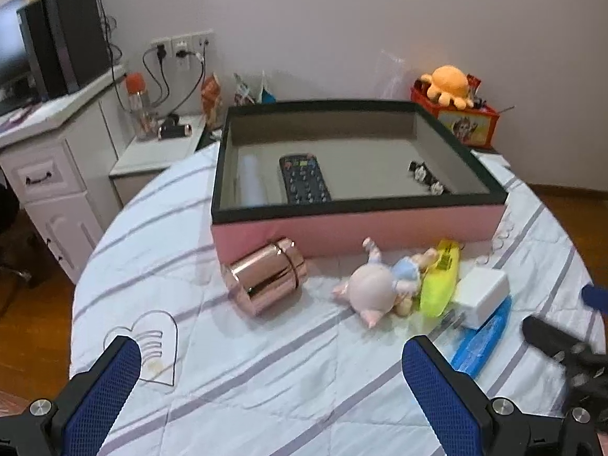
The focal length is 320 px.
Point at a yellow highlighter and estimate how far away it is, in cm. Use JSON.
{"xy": [441, 284], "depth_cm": 22.2}
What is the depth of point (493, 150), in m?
1.023
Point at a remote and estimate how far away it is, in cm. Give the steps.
Pixel: (304, 179)
Edges: (284, 184), (322, 175)
Size in the image = √((322 - 284)² + (184 - 175)²) = 39 px
Real size ≈ 4.3 cm
Depth = focal length × real size / size in the image = 320 × 4.3 / 39 = 35.3 cm
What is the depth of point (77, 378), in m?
0.077
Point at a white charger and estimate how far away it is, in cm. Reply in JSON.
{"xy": [483, 296], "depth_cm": 19.9}
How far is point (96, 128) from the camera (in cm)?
88.4
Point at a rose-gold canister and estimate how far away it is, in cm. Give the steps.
Pixel: (266, 275)
Edges: (255, 251), (277, 301)
Size in the image = √((277 - 255)² + (301 - 251)²) = 55 px
Real size ≈ 4.0 cm
Depth = focal length × real size / size in the image = 320 × 4.0 / 55 = 23.3 cm
